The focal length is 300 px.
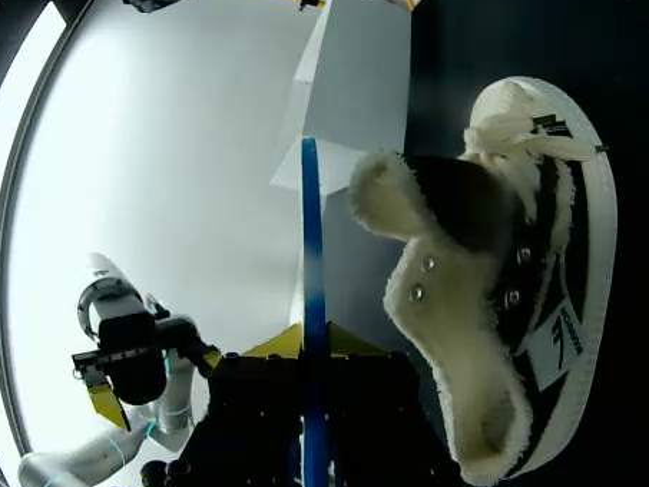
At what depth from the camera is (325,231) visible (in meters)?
0.696

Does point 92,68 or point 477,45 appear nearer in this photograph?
point 477,45

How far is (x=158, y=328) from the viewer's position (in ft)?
0.858

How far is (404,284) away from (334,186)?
0.467 metres

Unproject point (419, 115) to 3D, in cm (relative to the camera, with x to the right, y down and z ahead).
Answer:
(12.5, -16.5, 35.8)

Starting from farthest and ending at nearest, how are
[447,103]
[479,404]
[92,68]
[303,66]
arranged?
[92,68]
[303,66]
[447,103]
[479,404]

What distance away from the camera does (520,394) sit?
98 millimetres

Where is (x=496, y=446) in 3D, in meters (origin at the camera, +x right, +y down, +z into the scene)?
(0.094, 0.114, 0.118)

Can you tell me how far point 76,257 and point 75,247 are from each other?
0.183ft

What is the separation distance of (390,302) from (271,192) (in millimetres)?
1411

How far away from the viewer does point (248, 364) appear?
8.1 cm

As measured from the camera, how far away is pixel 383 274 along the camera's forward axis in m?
0.393

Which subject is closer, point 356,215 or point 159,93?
point 356,215

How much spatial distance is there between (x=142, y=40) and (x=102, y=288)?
175.1 centimetres

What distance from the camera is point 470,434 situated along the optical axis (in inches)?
5.41

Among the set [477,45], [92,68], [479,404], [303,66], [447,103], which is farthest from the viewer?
[92,68]

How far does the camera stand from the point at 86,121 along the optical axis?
120.5cm

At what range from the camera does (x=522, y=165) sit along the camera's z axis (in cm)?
11.6

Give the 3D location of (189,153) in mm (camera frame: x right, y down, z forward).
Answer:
(-686, -447, 1387)

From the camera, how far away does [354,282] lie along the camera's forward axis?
483 millimetres

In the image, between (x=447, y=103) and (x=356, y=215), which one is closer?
(x=356, y=215)

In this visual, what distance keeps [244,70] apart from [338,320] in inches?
57.68

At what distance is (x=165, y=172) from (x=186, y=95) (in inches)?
17.11
